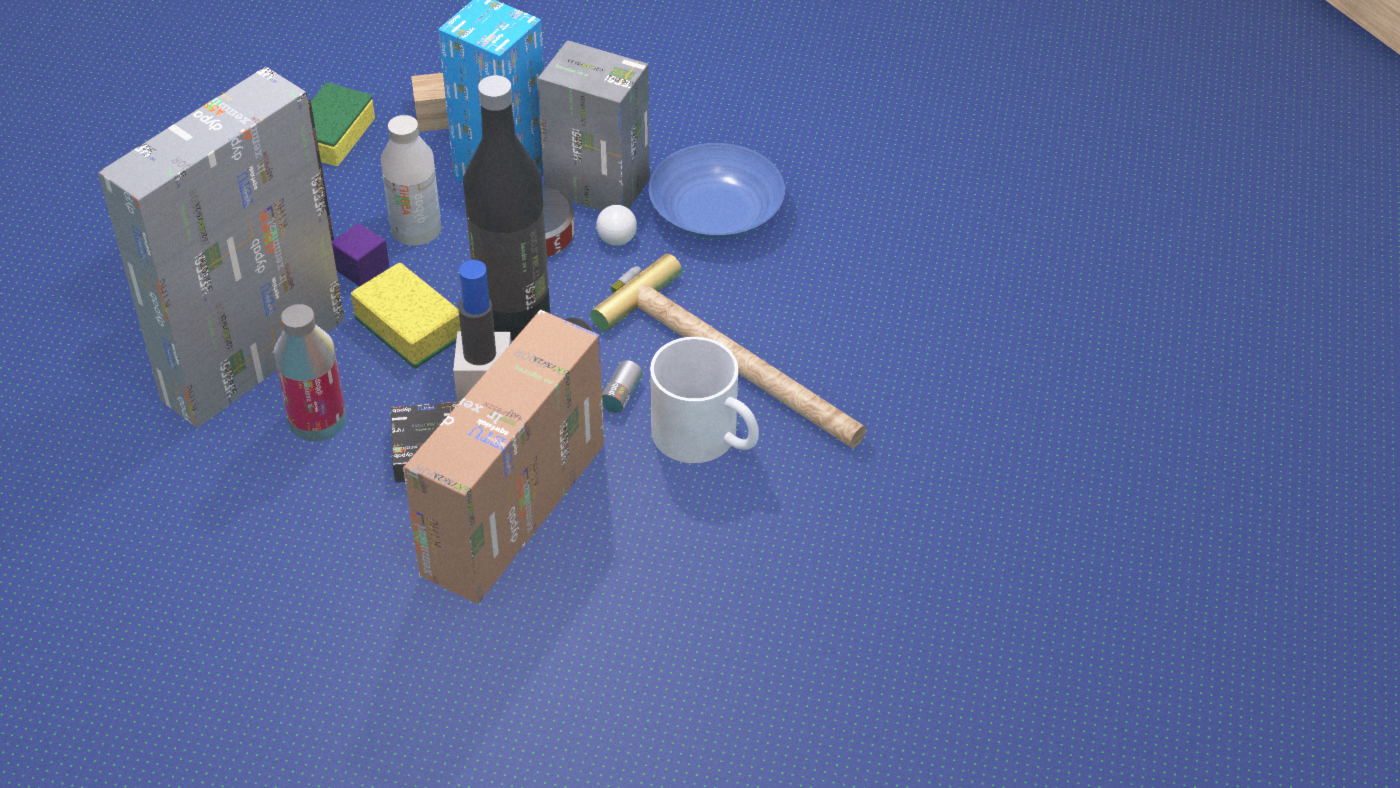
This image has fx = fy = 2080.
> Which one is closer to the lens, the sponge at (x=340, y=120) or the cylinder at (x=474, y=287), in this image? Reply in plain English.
Going with the cylinder.
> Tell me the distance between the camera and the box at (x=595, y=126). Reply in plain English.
The depth is 2.16 meters.
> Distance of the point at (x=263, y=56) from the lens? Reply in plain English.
2.42 meters.
